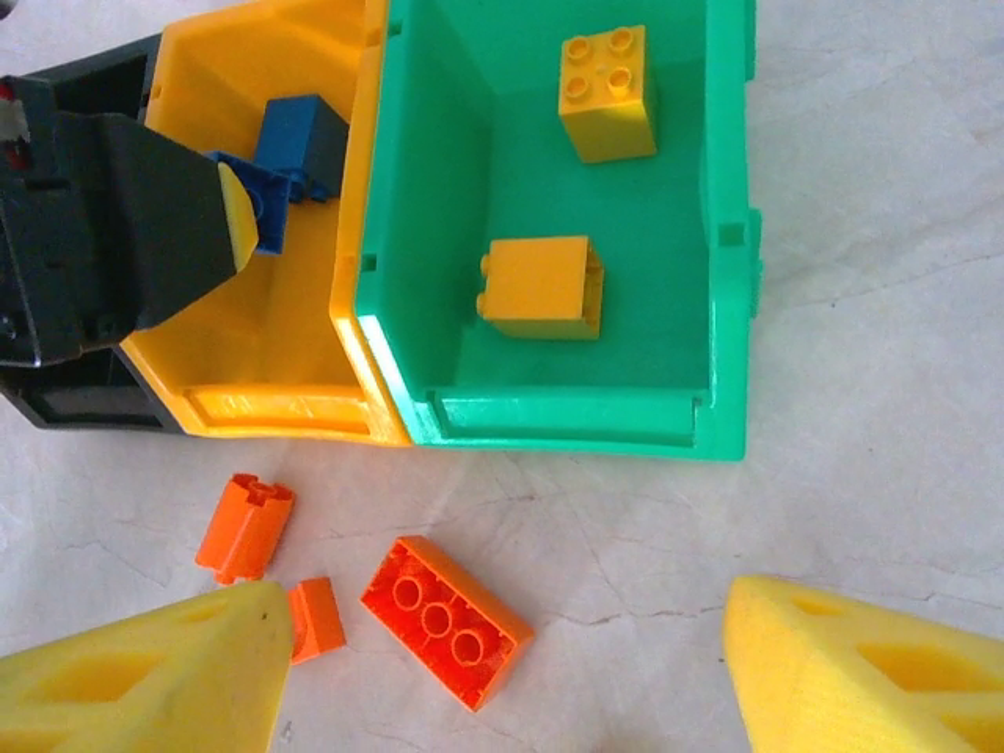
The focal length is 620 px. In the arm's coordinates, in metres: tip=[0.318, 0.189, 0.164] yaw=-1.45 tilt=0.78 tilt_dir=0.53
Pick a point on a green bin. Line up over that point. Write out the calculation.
Green bin: at (549, 416)
Where the gripper would land: (654, 562)
Gap right in the image ≈ -0.026 m
Gap up in the image ≈ 0.051 m
Image right, in the arm's axes = (cos(yaw), sin(yaw)) = (cos(-1.45), sin(-1.45)) = (0.121, -0.993)
Image up, in the arm's axes = (-sin(yaw), cos(yaw)) = (0.993, 0.121)
Move = gap right * image right + gap up * image up = -0.026 * (0.121, -0.993) + 0.051 * (0.993, 0.121) = (0.047, 0.032) m
Target = tip + move = (0.318, 0.189) + (0.047, 0.032) = (0.365, 0.221) m
Length of the move = sqrt(0.047^2 + 0.032^2) = 0.057 m
Lined up before moving (within 0.02 m)? 0.057 >= 0.02, so no
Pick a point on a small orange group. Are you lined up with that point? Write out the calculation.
Small orange group: at (447, 618)
Where the gripper would land: (654, 562)
Gap right in the image ≈ -0.080 m
Gap up in the image ≈ -0.021 m
Image right, in the arm's axes = (cos(yaw), sin(yaw)) = (cos(-1.45), sin(-1.45)) = (0.121, -0.993)
Image up, in the arm's axes = (-sin(yaw), cos(yaw)) = (0.993, 0.121)
Move = gap right * image right + gap up * image up = -0.080 * (0.121, -0.993) + (-0.021) * (0.993, 0.121) = (-0.031, 0.077) m
Target = tip + move = (0.318, 0.189) + (-0.031, 0.077) = (0.287, 0.266) m
Length of the move = sqrt((-0.031)^2 + 0.077^2) = 0.083 m
Lined up (within 0.02 m)? 0.083 >= 0.02, so no
